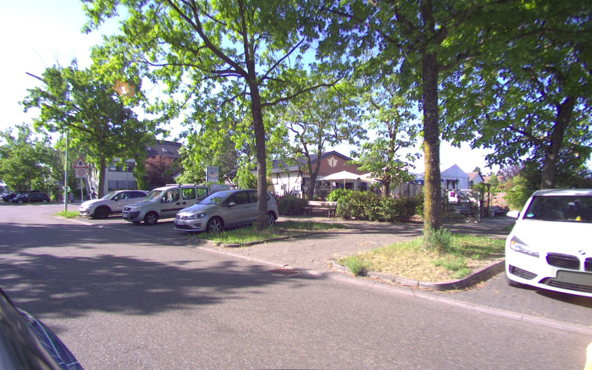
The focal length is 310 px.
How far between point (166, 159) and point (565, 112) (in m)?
42.5

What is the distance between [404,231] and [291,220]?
5647 millimetres

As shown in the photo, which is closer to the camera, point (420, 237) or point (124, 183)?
point (420, 237)

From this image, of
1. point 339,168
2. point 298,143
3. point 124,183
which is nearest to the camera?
point 298,143

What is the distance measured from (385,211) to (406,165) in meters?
2.32

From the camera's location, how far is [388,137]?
16.1 metres

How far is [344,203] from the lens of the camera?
14.5 metres

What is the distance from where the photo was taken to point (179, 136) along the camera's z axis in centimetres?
1217

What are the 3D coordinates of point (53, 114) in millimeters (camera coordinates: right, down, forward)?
(-15475, -4410, 19976)

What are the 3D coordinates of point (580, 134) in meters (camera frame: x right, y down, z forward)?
(11.75, -1.95, 12.49)

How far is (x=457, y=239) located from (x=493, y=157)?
10718 millimetres

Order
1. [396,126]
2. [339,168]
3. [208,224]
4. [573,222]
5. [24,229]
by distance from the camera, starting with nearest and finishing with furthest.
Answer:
1. [573,222]
2. [208,224]
3. [24,229]
4. [396,126]
5. [339,168]

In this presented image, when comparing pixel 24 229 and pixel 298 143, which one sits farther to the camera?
pixel 298 143

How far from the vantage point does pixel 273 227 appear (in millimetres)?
10869

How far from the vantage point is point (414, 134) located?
17.2m

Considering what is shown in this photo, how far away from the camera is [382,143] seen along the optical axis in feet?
46.7

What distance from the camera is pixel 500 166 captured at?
15262mm

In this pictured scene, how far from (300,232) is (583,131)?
39.8 feet

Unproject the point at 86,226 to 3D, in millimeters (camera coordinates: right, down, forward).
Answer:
(-9900, 1980, 14861)

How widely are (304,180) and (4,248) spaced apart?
18.8 metres

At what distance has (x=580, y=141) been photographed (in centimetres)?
1257

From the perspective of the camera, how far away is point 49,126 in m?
19.9
